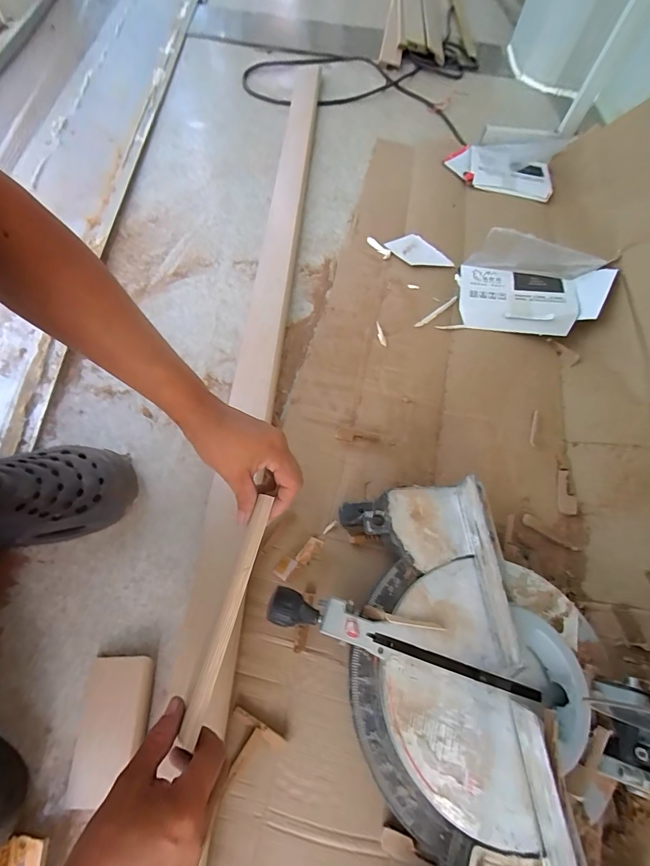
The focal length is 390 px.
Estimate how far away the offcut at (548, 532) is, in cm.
55.9
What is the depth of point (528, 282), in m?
0.65
